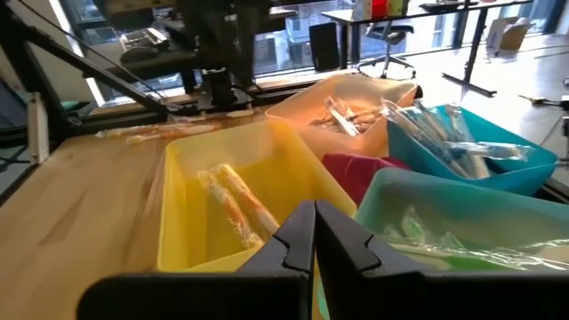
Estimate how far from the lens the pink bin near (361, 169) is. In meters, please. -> Around 0.354m.
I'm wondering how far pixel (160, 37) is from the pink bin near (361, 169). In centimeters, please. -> Around 108.4cm.
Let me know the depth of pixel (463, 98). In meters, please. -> Around 2.647m.
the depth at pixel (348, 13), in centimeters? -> Around 244.4cm.
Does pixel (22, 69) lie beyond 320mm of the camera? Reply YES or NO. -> YES.
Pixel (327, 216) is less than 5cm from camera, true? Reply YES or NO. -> NO.
